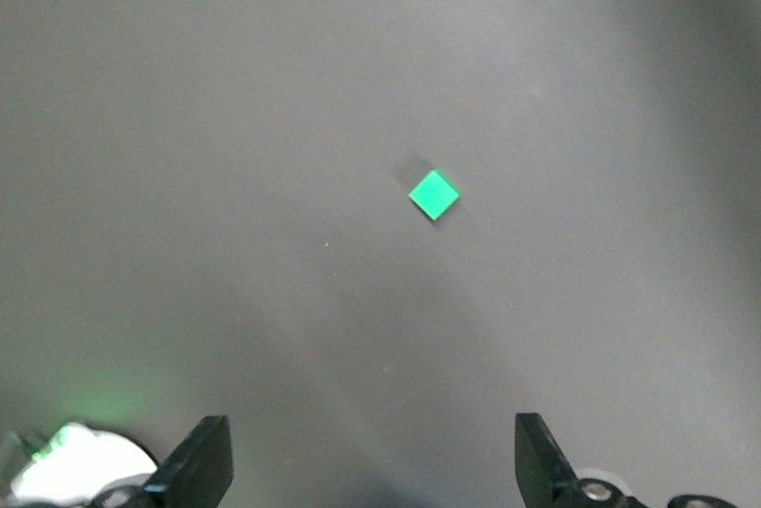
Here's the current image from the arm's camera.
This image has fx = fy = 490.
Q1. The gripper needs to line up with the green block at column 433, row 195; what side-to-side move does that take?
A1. right 3.9 centimeters

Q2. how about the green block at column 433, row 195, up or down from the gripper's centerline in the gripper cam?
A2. up

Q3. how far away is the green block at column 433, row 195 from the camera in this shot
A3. roughly 50.3 centimeters

